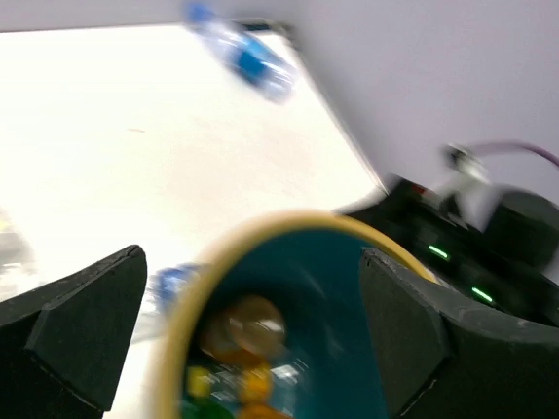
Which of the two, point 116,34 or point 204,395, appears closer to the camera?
point 204,395

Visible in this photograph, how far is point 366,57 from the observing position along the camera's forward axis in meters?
0.746

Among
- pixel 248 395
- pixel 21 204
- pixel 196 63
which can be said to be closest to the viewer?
pixel 248 395

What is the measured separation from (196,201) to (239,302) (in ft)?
0.735

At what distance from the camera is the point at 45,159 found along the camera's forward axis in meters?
0.510

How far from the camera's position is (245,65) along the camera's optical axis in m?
0.696

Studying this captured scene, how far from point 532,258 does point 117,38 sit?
2.230 ft

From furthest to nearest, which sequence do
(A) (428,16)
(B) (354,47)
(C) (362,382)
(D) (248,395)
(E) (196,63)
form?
(B) (354,47) > (E) (196,63) > (A) (428,16) > (D) (248,395) > (C) (362,382)

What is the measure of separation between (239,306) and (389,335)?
11.76 inches

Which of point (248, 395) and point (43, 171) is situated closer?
point (248, 395)

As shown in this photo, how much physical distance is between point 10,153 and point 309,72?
59.9 centimetres

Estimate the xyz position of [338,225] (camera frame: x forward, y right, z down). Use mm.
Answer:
(312, 47, 13)

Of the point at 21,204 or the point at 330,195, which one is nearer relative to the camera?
the point at 21,204

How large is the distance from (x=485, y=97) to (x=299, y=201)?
331 millimetres

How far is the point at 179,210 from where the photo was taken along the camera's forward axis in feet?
1.832

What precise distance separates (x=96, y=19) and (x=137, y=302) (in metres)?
0.652

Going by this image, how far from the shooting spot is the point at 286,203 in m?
0.641

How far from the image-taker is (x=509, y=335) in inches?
2.53

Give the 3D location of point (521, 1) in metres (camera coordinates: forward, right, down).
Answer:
(0.531, 0.329, -0.283)

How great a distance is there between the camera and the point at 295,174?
26.61 inches

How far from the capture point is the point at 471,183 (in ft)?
1.393

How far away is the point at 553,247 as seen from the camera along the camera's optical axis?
337 mm

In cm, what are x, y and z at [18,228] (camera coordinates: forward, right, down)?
(46.0, -32.5, 2.4)
